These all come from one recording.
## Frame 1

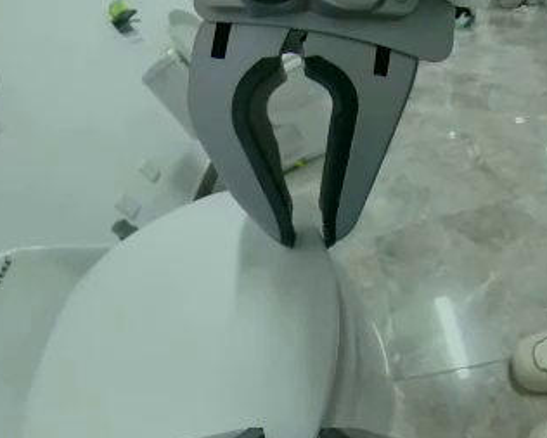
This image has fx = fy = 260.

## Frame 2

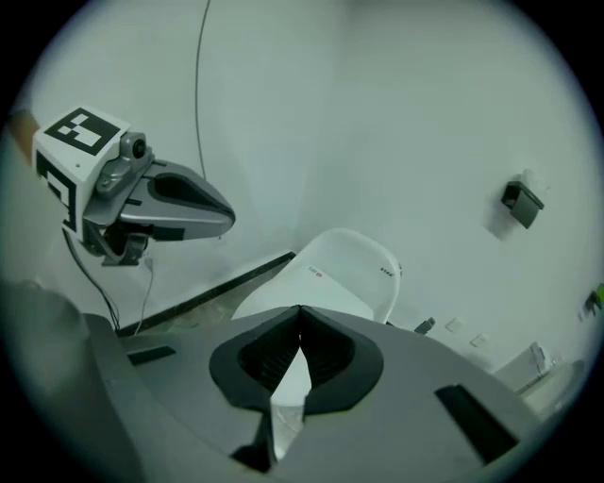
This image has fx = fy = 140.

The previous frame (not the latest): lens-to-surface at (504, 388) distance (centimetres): 32.0
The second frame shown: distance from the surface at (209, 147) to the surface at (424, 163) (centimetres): 91.9
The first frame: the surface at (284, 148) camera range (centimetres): 126.8
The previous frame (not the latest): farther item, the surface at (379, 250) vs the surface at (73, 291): surface at (379, 250)
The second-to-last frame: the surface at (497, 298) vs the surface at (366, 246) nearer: surface at (497, 298)
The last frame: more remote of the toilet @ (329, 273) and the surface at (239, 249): surface at (239, 249)
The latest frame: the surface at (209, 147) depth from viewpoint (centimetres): 42.7
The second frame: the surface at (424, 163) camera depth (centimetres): 50.0
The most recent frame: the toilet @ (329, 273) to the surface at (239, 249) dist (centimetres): 53.8
